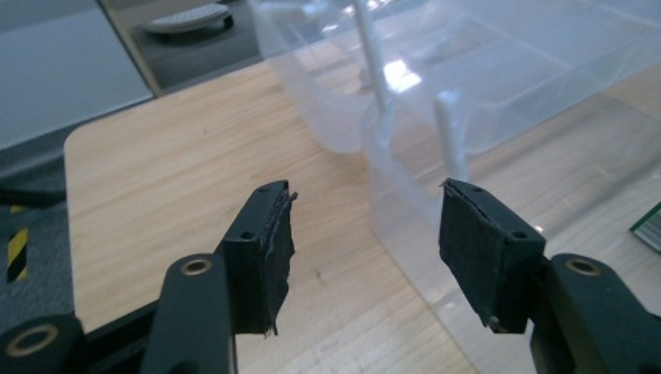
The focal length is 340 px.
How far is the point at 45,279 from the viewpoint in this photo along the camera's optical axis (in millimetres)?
916

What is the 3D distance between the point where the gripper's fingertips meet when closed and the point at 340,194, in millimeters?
189

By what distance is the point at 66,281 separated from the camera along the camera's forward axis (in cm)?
91.0

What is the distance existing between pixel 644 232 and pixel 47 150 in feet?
5.326

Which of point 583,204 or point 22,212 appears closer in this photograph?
point 583,204

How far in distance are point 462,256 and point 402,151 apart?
0.246 metres

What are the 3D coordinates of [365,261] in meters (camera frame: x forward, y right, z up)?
(0.261, 0.026, -0.057)

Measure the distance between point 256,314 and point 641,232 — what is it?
297mm

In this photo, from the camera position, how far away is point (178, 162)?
1.117ft

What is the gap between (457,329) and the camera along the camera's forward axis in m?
0.224

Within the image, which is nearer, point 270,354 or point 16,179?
point 270,354

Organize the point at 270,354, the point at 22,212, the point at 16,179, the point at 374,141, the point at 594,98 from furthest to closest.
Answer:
the point at 16,179 → the point at 22,212 → the point at 594,98 → the point at 270,354 → the point at 374,141

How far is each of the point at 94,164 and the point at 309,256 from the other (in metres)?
0.252

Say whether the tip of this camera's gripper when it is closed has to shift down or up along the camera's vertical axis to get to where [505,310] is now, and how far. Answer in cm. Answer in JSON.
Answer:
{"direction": "down", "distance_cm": 2.0}

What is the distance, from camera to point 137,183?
326 mm

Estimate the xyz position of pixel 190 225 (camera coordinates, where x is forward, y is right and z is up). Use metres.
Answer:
(0.292, -0.121, -0.033)

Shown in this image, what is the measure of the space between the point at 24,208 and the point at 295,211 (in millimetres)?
1234

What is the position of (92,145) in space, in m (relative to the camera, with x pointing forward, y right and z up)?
(0.364, -0.258, 0.044)

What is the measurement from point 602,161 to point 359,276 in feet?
0.811

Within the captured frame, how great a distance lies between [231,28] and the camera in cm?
173.4

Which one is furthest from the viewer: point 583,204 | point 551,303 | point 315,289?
point 583,204

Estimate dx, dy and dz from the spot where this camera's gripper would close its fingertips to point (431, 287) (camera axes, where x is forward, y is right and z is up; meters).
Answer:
(0.129, 0.062, -0.065)

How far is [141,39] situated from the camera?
173.0 cm

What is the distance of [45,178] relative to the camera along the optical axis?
1173mm

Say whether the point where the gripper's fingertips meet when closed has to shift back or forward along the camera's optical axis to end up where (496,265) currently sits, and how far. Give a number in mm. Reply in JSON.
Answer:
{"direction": "back", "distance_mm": 40}

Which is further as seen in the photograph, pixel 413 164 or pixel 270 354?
pixel 413 164

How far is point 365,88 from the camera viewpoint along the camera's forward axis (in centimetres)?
38.8
